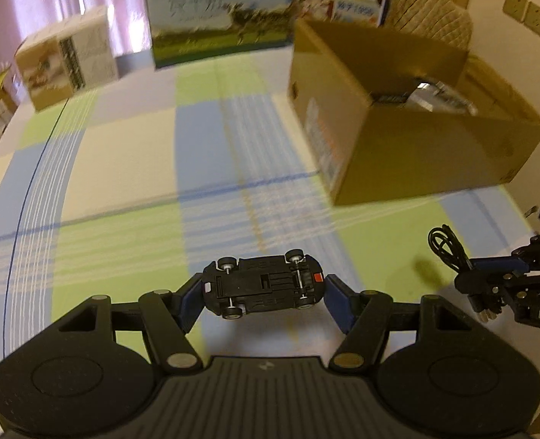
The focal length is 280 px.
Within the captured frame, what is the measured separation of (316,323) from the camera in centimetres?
22.6

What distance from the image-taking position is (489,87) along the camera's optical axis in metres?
0.332

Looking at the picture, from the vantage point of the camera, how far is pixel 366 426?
0.134ft

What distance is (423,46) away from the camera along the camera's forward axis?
0.346 m

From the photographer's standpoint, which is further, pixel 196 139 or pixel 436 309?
pixel 196 139

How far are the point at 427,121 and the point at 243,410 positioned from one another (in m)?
0.243

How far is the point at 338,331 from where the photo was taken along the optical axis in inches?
8.75

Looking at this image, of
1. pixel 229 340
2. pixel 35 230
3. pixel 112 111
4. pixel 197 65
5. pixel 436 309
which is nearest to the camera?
pixel 436 309

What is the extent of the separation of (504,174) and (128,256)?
1.651ft

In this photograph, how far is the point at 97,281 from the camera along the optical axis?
0.757 feet

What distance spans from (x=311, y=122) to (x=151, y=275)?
0.241 meters

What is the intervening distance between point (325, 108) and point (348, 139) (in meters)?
0.058

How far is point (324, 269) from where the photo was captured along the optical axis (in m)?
0.256

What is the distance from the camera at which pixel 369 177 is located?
262 mm

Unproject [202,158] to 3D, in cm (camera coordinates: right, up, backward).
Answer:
(-8.0, 7.2, -32.7)

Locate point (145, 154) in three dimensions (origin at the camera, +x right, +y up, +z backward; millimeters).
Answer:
(-156, 80, -326)

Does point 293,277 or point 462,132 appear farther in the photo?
point 462,132

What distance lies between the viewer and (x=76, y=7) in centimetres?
80.8

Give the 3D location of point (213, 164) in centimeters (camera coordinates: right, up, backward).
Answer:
(-6.6, 6.4, -32.3)

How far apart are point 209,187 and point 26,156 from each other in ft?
1.050

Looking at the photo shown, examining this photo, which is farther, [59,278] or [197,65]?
[197,65]

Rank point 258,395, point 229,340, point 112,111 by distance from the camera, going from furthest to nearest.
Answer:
point 112,111, point 229,340, point 258,395

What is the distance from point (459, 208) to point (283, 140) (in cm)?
24.6
